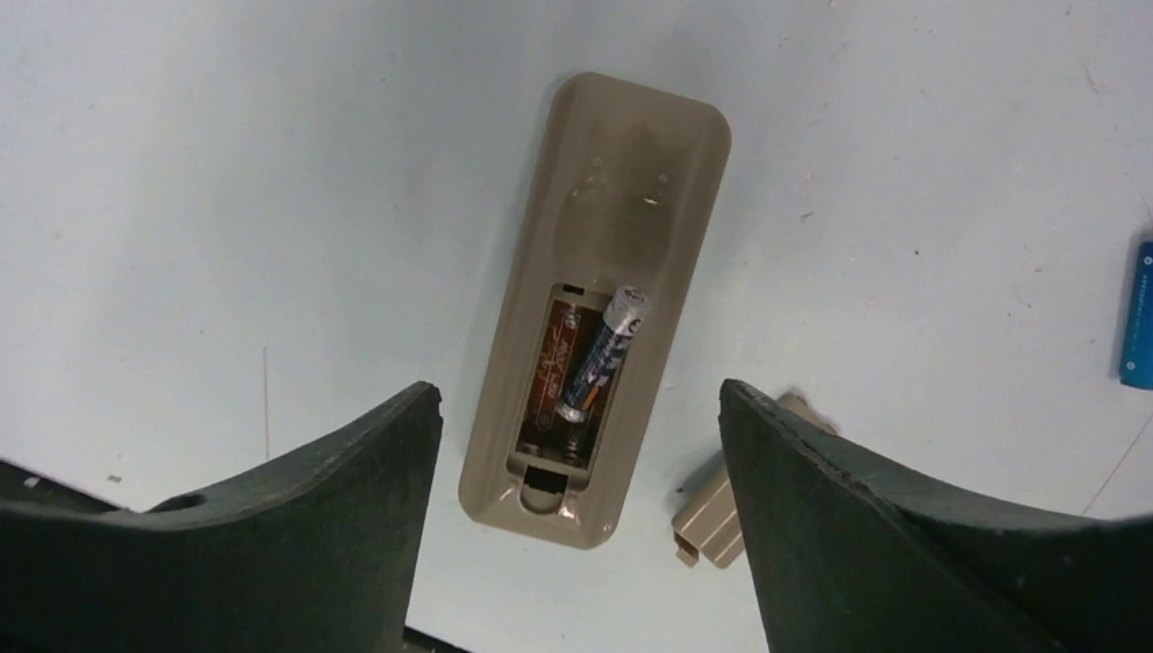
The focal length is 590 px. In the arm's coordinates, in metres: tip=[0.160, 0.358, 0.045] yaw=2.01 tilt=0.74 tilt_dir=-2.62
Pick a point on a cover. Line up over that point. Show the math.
Cover: at (711, 517)
Spot straight below the gripper: (582, 385)
Gap right in the image ≈ 0.040 m
Gap up in the image ≈ -0.045 m
Image right, in the arm's axes = (cos(yaw), sin(yaw)) = (cos(2.01), sin(2.01)) = (-0.425, 0.905)
Image up, in the arm's axes = (-sin(yaw), cos(yaw)) = (-0.905, -0.425)
Move = gap right · image right + gap up · image up = 0.040 · (-0.425, 0.905) + (-0.045) · (-0.905, -0.425) = (0.024, 0.055) m
New position = tip + move = (0.160, 0.358) + (0.024, 0.055) = (0.184, 0.413) m
Length of the move = √(0.024² + 0.055²) = 0.060 m
Lined up before the move (within 0.02 m)? 0.060 ≥ 0.02, so no
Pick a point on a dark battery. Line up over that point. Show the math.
Dark battery: at (603, 351)
Spot straight below the gripper: (582, 385)
Gap right in the image ≈ 0.006 m
Gap up in the image ≈ 0.010 m
Image right, in the arm's axes = (cos(yaw), sin(yaw)) = (cos(2.01), sin(2.01)) = (-0.425, 0.905)
Image up, in the arm's axes = (-sin(yaw), cos(yaw)) = (-0.905, -0.425)
Move = gap right · image right + gap up · image up = 0.006 · (-0.425, 0.905) + 0.010 · (-0.905, -0.425) = (-0.012, 0.001) m
New position = tip + move = (0.160, 0.358) + (-0.012, 0.001) = (0.148, 0.359) m
Length of the move = √((-0.012)² + 0.001²) = 0.012 m
Lined up before the move (within 0.02 m)? 0.012 < 0.02, so yes
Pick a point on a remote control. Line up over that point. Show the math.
Remote control: at (600, 286)
Spot straight below the gripper: (582, 385)
Gap right in the image ≈ 0.005 m
Gap up in the image ≈ 0.027 m
Image right, in the arm's axes = (cos(yaw), sin(yaw)) = (cos(2.01), sin(2.01)) = (-0.425, 0.905)
Image up, in the arm's axes = (-sin(yaw), cos(yaw)) = (-0.905, -0.425)
Move = gap right · image right + gap up · image up = 0.005 · (-0.425, 0.905) + 0.027 · (-0.905, -0.425) = (-0.027, -0.007) m
New position = tip + move = (0.160, 0.358) + (-0.027, -0.007) = (0.133, 0.351) m
Length of the move = √((-0.027)² + (-0.007)²) = 0.028 m
Lined up before the move (within 0.02 m)? 0.028 ≥ 0.02, so no
